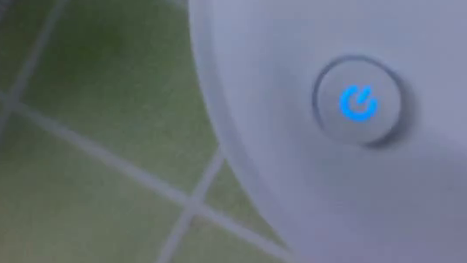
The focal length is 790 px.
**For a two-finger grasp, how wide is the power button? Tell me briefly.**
I'd say 0.016 m.

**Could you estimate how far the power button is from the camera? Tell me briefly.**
That's 0.147 m.

